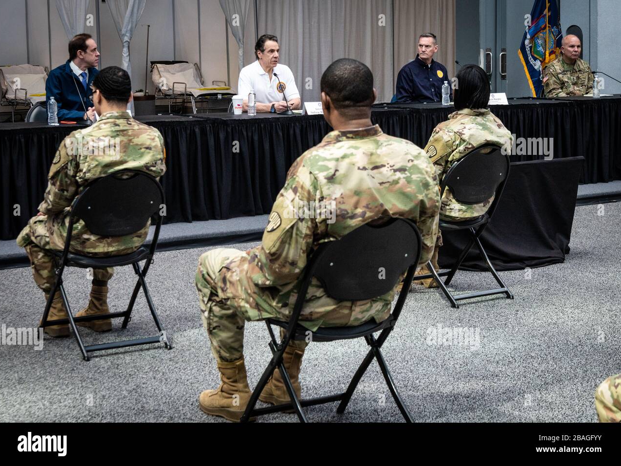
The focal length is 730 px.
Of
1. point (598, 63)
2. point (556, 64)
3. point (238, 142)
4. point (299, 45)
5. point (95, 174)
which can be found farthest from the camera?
point (299, 45)

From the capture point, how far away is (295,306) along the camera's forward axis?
1.84 m

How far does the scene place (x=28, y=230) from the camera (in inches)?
116

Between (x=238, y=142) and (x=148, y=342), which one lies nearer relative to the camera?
(x=148, y=342)

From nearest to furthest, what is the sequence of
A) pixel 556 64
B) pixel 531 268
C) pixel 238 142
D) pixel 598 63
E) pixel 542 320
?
pixel 542 320
pixel 531 268
pixel 238 142
pixel 556 64
pixel 598 63

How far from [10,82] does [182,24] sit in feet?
8.67

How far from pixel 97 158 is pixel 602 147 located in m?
5.13

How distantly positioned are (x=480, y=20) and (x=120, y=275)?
27.0 ft

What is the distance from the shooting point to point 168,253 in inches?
181

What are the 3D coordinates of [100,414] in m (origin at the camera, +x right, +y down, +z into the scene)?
(-0.67, 0.57, 2.32)

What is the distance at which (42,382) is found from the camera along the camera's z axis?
259 centimetres

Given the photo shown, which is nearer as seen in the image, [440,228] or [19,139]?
[440,228]

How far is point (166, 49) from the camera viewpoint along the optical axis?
1051 centimetres

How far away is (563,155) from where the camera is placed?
6308 millimetres

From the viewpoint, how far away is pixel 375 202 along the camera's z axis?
178 cm

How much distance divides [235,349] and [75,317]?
43.7 inches

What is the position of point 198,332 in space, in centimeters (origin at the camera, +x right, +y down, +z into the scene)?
(-48, 42, 313)

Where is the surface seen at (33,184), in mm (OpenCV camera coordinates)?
(-1710, -297, 4513)

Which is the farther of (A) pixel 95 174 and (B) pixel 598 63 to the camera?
(B) pixel 598 63

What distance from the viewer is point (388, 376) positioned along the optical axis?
2141mm

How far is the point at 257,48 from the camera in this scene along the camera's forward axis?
233 inches

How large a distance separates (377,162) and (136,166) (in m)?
1.30

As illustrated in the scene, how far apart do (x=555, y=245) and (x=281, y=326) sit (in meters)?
2.80
